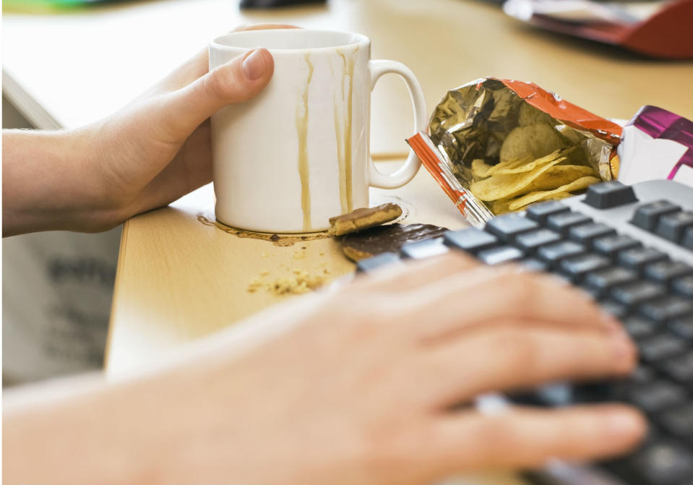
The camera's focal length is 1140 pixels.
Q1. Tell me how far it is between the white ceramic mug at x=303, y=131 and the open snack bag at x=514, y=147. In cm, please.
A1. approx. 11.9 centimeters

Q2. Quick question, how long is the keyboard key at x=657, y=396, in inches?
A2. approx. 0.7 inches

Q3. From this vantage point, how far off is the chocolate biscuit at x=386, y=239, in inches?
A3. approx. 21.3 inches

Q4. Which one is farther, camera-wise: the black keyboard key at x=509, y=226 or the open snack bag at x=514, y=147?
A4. the open snack bag

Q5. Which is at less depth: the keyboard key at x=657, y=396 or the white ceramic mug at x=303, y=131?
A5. the keyboard key

